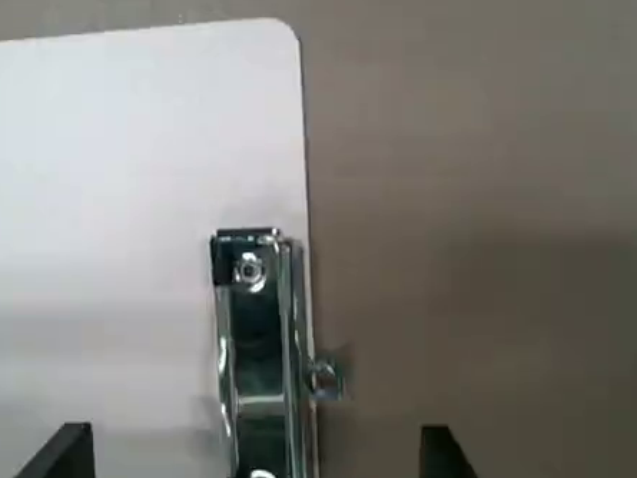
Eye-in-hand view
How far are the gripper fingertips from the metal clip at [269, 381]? 1.7 cm.
